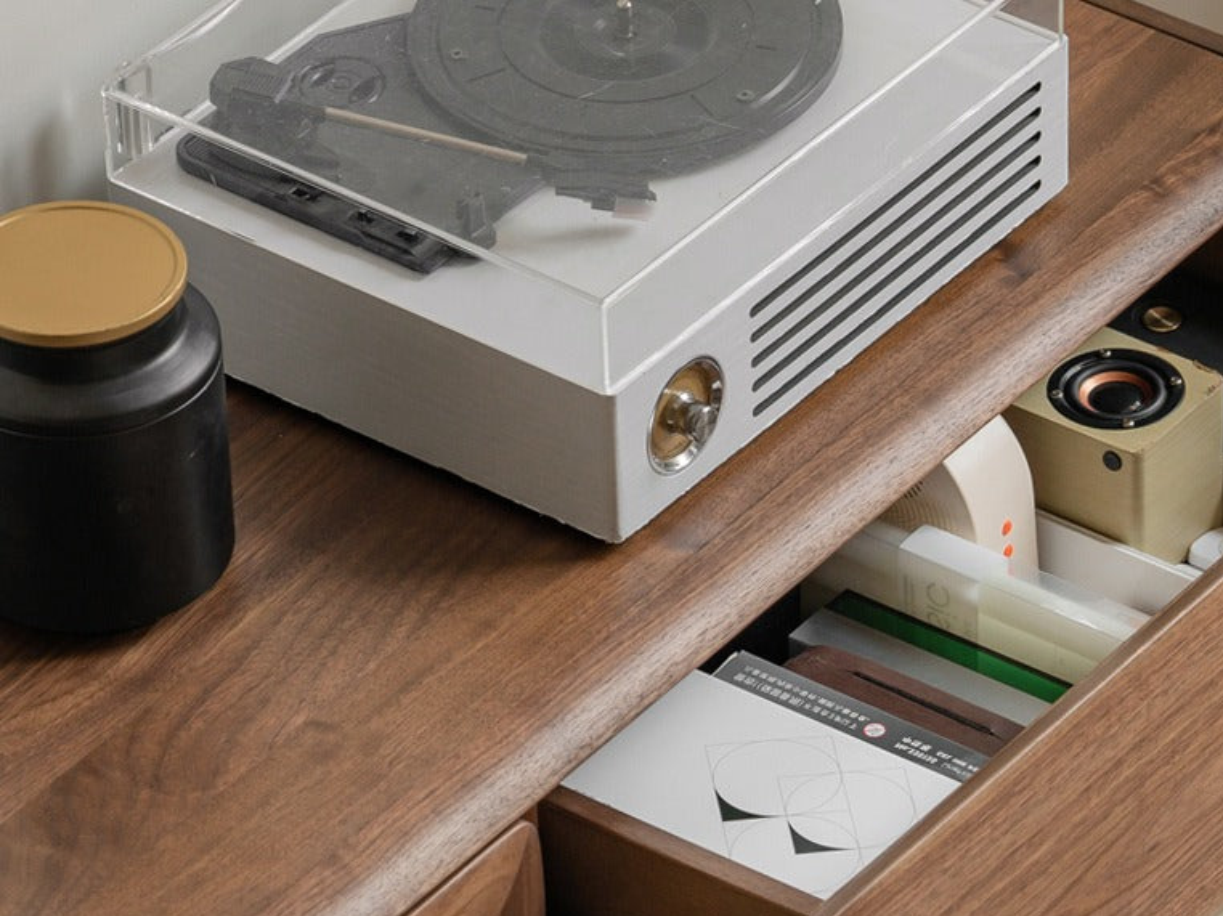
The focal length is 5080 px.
Operator: What's the camera's distance to the book seen at (x=772, y=774)? Round it.
Robot: 2.5m.
